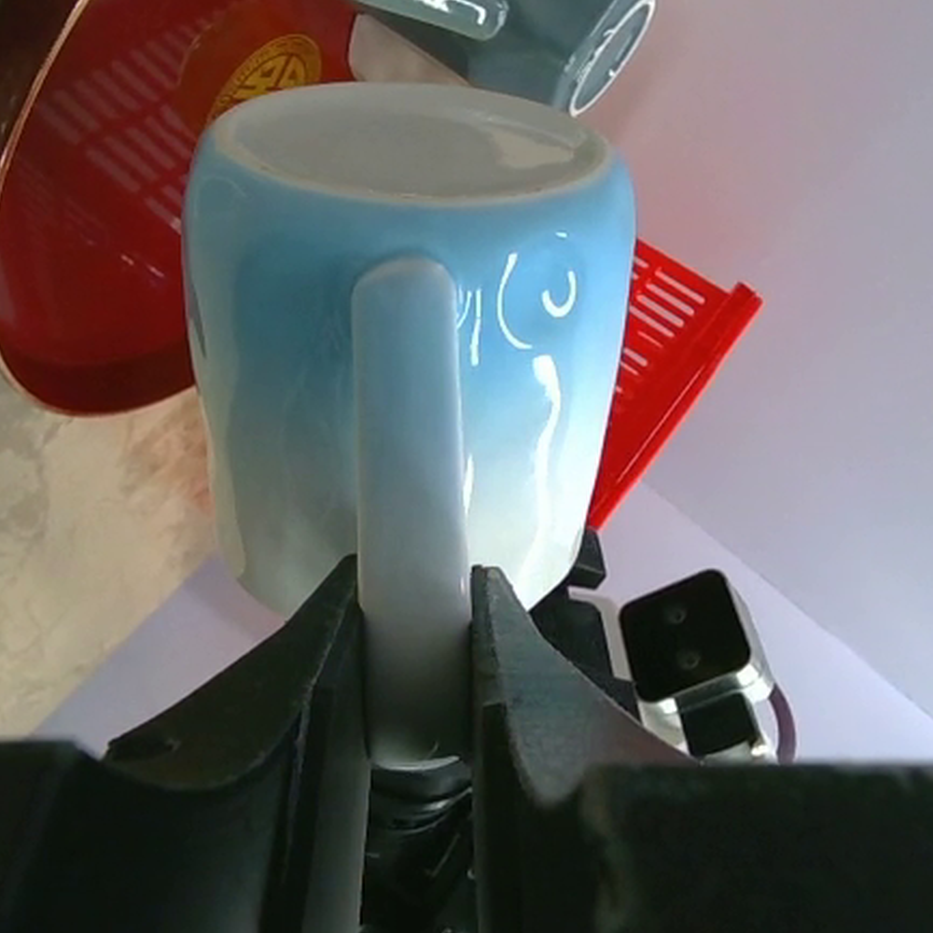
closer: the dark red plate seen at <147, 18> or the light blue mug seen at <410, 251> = The light blue mug
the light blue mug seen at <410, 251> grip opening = 3 in
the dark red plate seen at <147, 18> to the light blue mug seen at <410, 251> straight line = 8 in
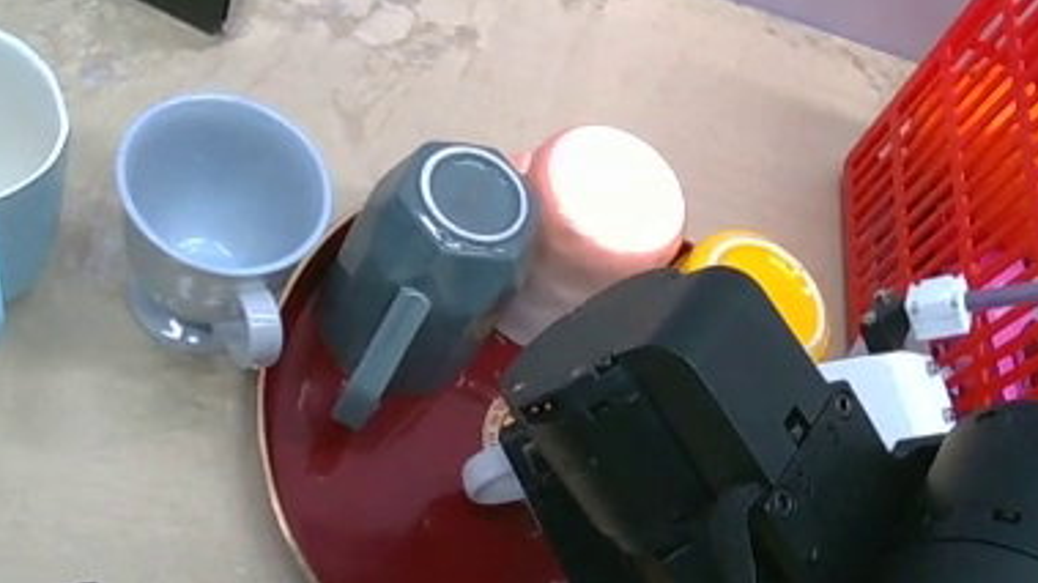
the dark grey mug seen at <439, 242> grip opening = 3 in
